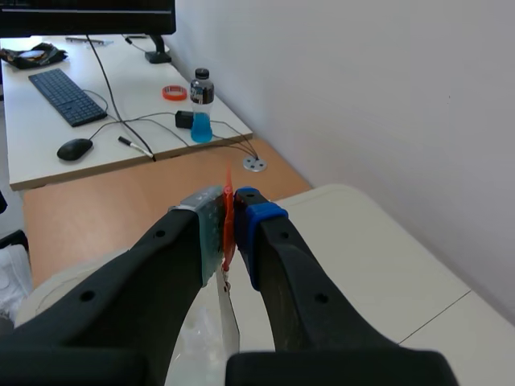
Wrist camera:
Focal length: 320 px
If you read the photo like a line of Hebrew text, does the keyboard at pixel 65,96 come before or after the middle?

After.

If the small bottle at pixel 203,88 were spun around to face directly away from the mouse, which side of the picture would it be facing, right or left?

Right.

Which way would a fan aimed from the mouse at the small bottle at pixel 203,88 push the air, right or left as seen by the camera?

Right.

